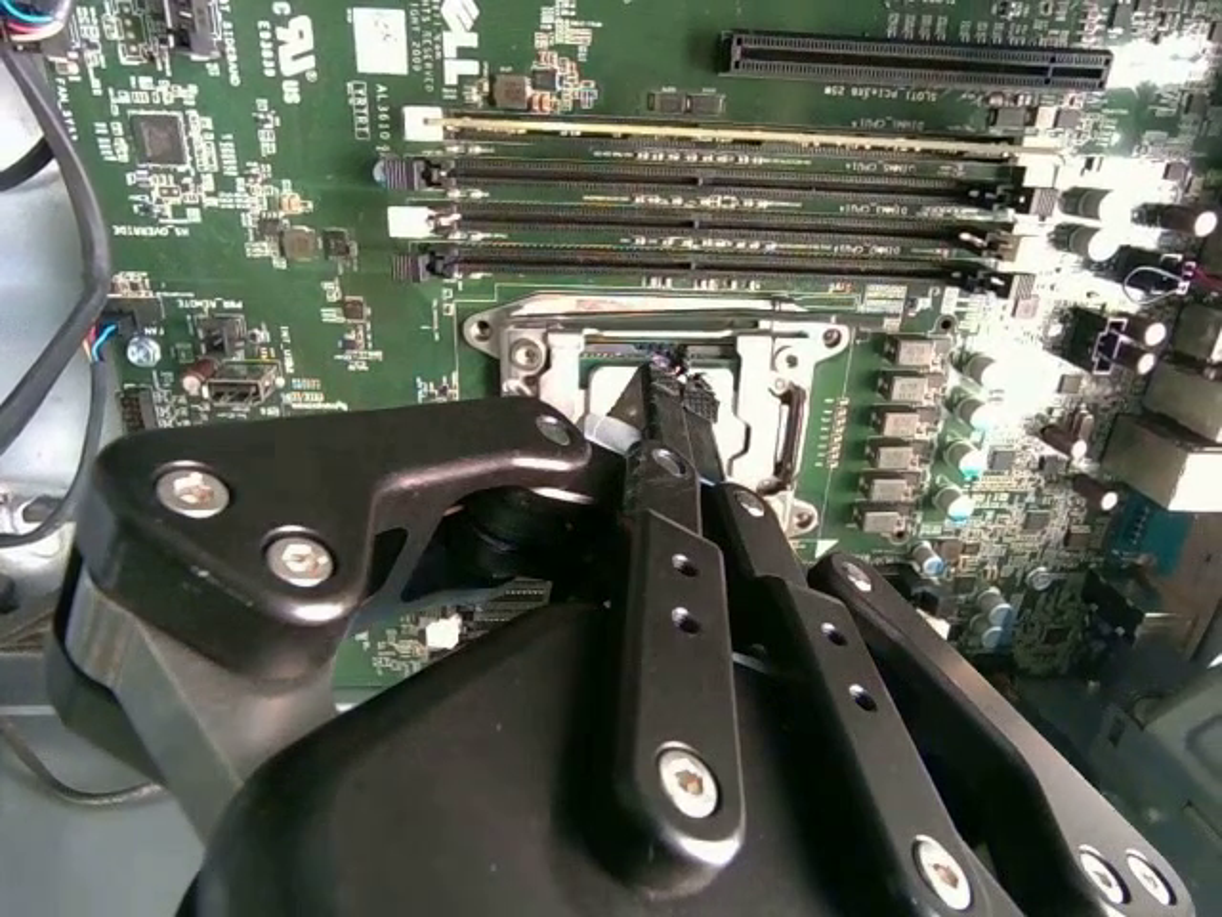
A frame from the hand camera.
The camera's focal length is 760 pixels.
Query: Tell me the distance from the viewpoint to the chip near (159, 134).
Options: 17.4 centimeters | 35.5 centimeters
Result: 17.4 centimeters
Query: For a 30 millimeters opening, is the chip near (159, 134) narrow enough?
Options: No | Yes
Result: Yes
